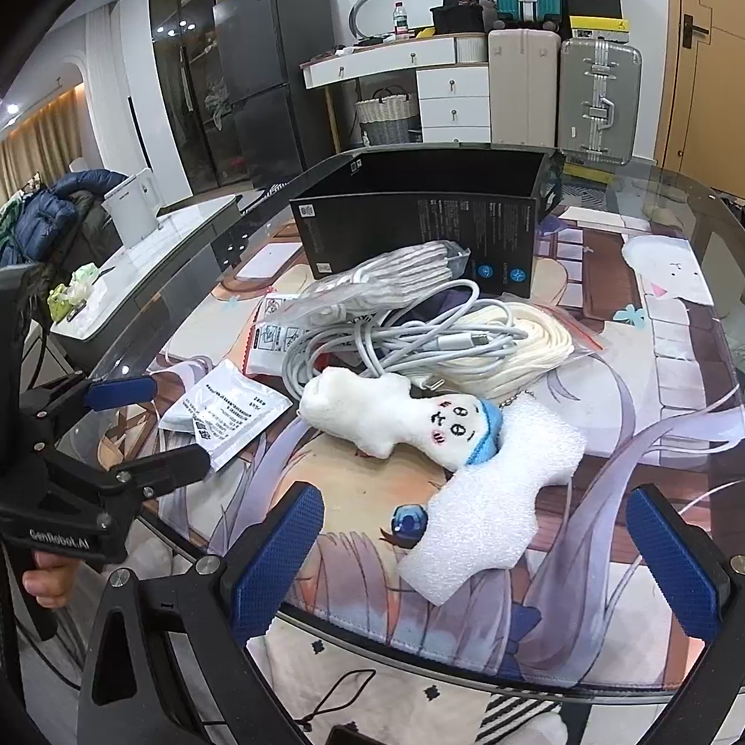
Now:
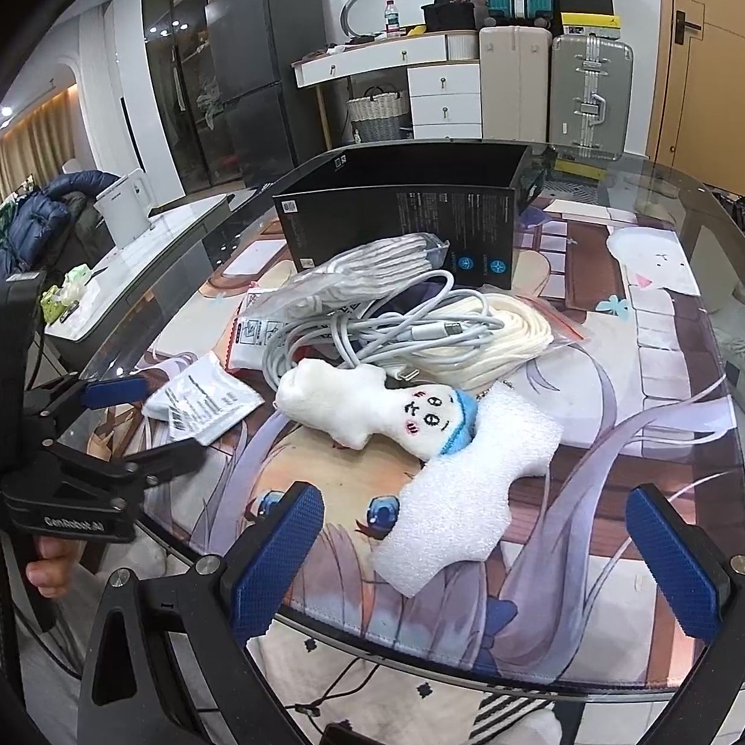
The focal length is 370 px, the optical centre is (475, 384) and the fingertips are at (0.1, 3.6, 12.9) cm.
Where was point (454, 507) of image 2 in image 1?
[483, 517]
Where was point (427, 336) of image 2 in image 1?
[453, 346]
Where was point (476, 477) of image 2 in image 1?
[503, 487]
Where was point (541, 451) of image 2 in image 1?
[566, 461]
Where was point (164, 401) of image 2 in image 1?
[183, 413]
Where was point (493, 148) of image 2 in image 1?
[510, 155]
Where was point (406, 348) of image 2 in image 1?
[432, 358]
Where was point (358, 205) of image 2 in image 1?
[376, 210]
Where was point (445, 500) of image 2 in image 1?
[474, 510]
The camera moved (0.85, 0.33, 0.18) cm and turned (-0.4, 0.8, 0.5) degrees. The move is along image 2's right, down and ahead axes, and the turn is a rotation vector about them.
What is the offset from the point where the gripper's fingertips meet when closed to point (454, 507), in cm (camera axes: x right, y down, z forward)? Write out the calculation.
In image 1: (483, 517)
Lens distortion: small
Corrected for the turn = (483, 517) rotated by (0.4, -0.8, -0.5) degrees = (479, 514)
Parallax in x = 479 - 454 = 25 px
Pixels from centre = 479 - 475 = 4 px
Depth = (focal length * move right - pixels from centre * move ahead) / parallax = (370 * 0.85 - 4 * 0.18) / 25 = (314.5 - 0.72) / 25 = 313.78 / 25 = 12.6 cm
Right of the camera = (x - centre x) * depth / focal length = (454 - 475) * 12.6 / 370 = -0.7 cm
Down from the camera = (y - centre y) * depth / focal length = (507 - 384) * 12.6 / 370 = 4.2 cm
Offset = (right, down, depth) - fingertips = (-0.7, 4.2, 12.6) - (0.1, 3.6, 12.9) = (-0.8, 0.6, -0.3) cm
Would the fingertips close on that exact spot? yes
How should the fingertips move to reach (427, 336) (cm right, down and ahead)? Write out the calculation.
In image 1: (453, 346)
Lens distortion: small
Corrected for the turn = (453, 346) rotated by (0.4, -0.8, -0.5) degrees = (447, 344)
Parallax in x = 447 - 427 = 20 px
Pixels from centre = 447 - 475 = -28 px
Depth = (focal length * move right - pixels from centre * move ahead) / parallax = (370 * 0.85 - (-28) * 0.18) / 20 = (314.5 - (-5.04)) / 20 = 319.54 / 20 = 16.0 cm
Right of the camera = (x - centre x) * depth / focal length = (427 - 475) * 16.0 / 370 = -2.1 cm
Down from the camera = (y - centre y) * depth / focal length = (336 - 384) * 16.0 / 370 = -2.1 cm
Offset = (right, down, depth) - fingertips = (-2.1, -2.1, 16.0) - (0.1, 3.6, 12.9) = (-2.2, -5.7, 3.1) cm
Would the fingertips close on that exact spot? no
